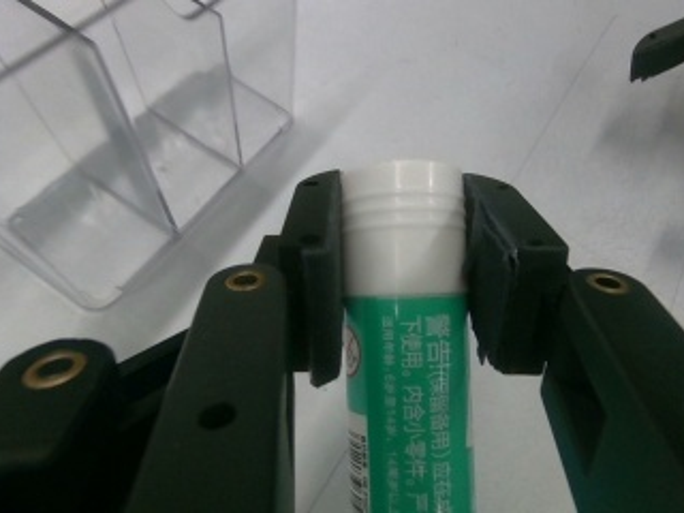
viewer distance to the surface at [22, 477] ... 5.0 centimetres
the surface at [131, 71] camera depth ... 12.7 centimetres
the surface at [567, 315] z-depth ... 7.4 centimetres
depth to the surface at [9, 223] ... 12.9 centimetres
the surface at [529, 338] z distance from camera ... 8.1 centimetres
measured depth of the surface at [379, 362] ... 8.4 centimetres
camera-to-surface at [546, 353] distance ... 8.1 centimetres
range the surface at [22, 477] to the surface at [9, 223] ... 10.2 centimetres
